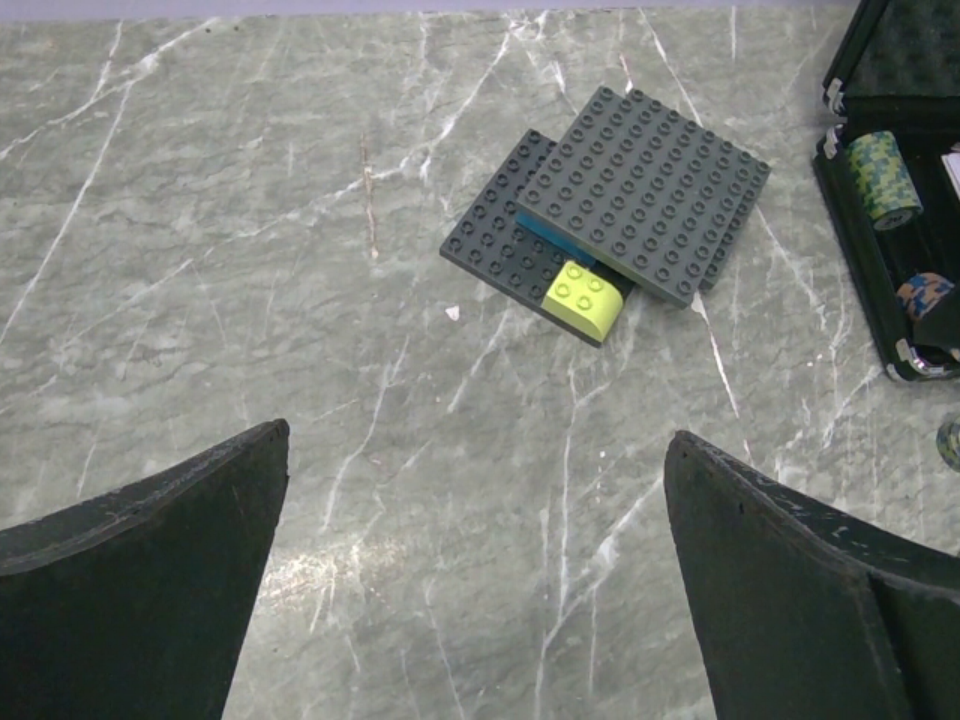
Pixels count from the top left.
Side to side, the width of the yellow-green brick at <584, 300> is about 5 cm.
